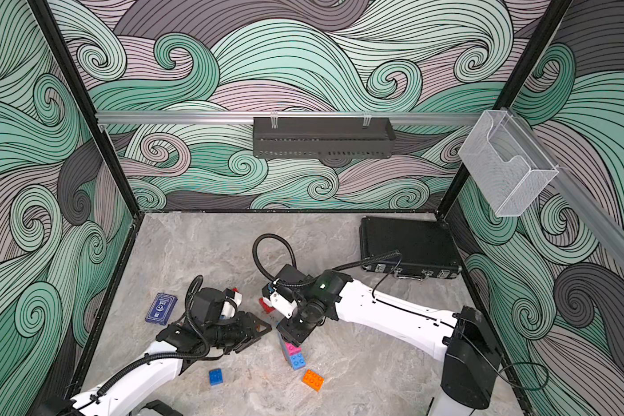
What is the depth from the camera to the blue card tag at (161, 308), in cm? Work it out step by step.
Opposite edges: (155, 323), (167, 293)
Real size ≈ 9.4 cm
Size in the image = sqrt((167 - 155)^2 + (323 - 293)^2) = 32 px
Focal length ≈ 320 px
Depth = focal length * real size / size in the image = 320 * 9.4 / 32 = 94.0 cm
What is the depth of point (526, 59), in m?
0.838
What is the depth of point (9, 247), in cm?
69.1
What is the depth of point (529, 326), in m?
0.864
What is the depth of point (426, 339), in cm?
47.7
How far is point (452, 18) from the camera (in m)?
0.786
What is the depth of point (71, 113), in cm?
90.3
